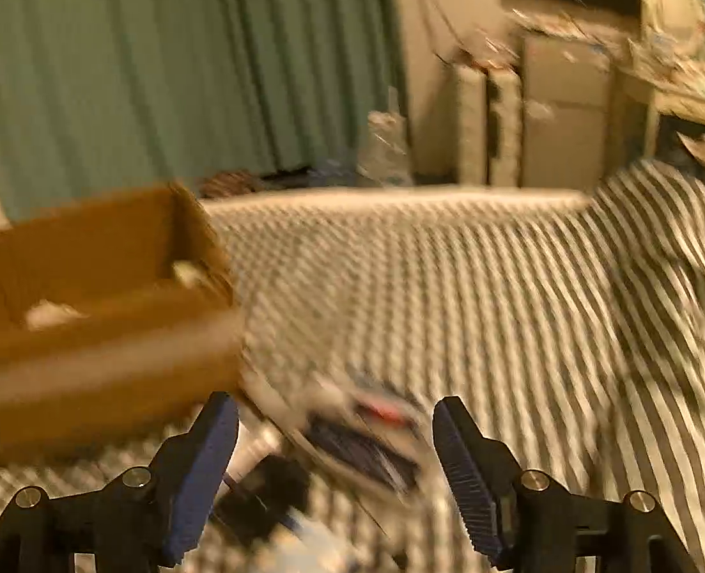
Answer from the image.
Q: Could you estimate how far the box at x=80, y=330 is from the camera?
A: I'd say 214 millimeters.
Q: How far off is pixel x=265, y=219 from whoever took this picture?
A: Close to 549 millimeters.
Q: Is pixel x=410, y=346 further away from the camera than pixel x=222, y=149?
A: no
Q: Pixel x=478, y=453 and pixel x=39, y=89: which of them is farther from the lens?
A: Pixel x=39, y=89 is the farther one.
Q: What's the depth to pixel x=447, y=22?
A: Its depth is about 1576 millimeters.
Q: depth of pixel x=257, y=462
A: About 279 millimeters from the camera.
